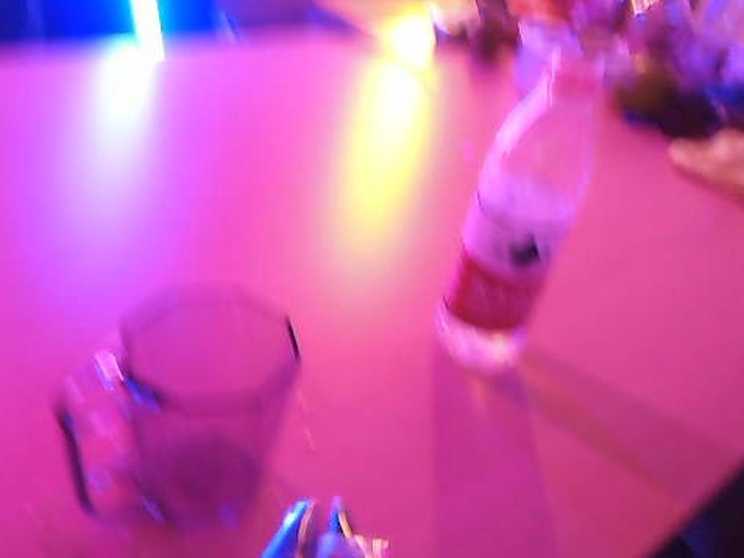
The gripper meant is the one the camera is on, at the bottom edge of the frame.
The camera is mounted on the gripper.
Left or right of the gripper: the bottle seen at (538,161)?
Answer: I'm going with right.
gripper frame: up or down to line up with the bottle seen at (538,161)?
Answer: It's down.
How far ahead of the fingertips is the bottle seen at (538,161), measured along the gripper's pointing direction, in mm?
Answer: Roughly 336 mm ahead of the tips.
